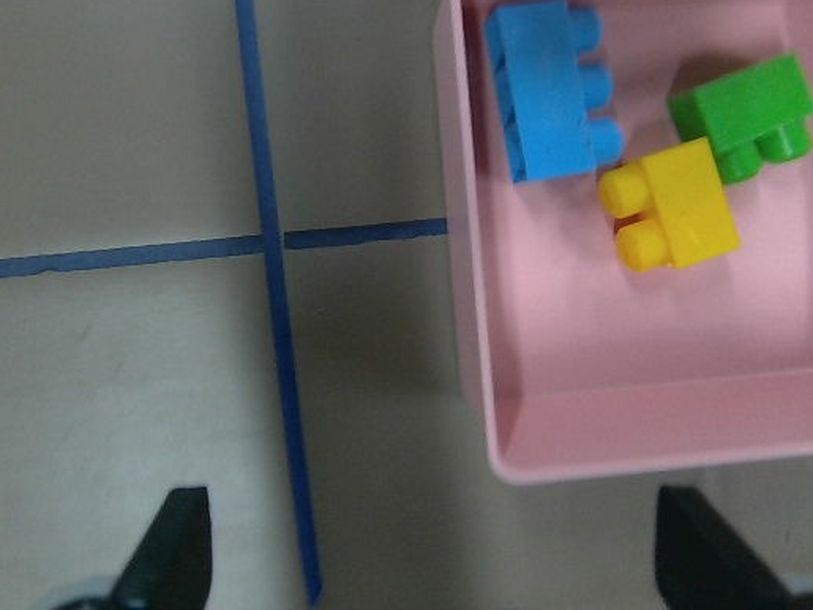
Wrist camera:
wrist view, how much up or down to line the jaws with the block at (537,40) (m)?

For the arm to point straight at the block at (537,40), its up/down shift in the gripper's own frame is 0.132 m up.

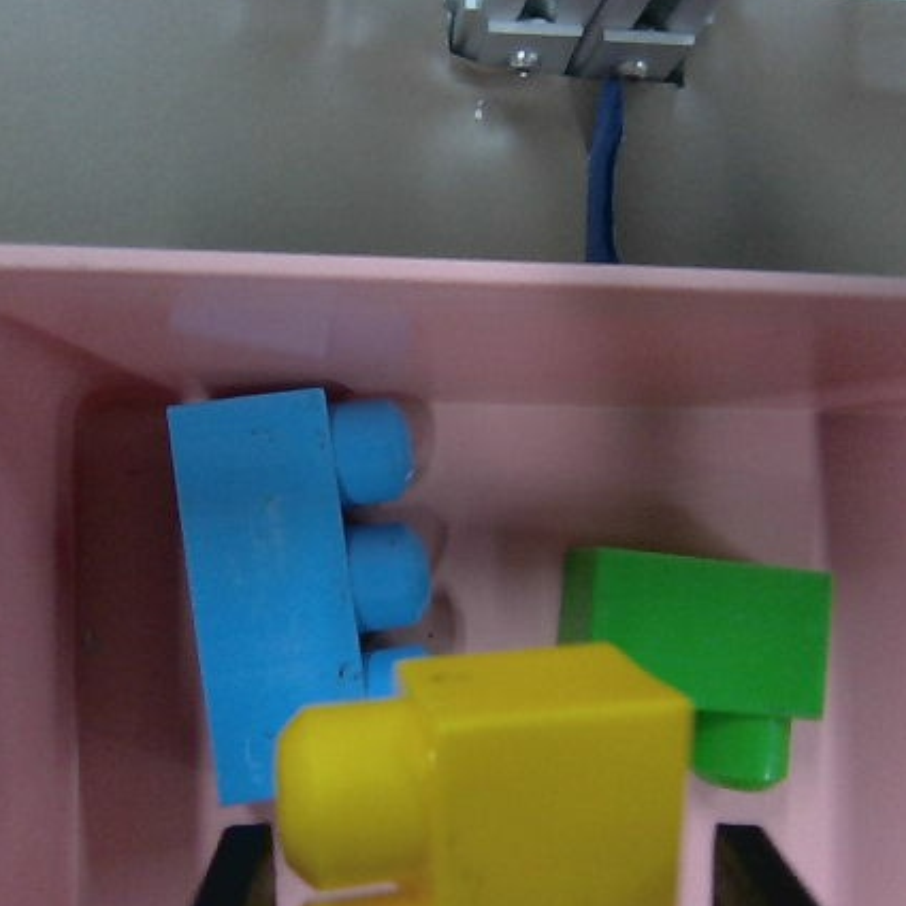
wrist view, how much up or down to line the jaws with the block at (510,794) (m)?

For the arm to point straight at the block at (510,794), its up/down shift in the gripper's own frame is 0.018 m up.

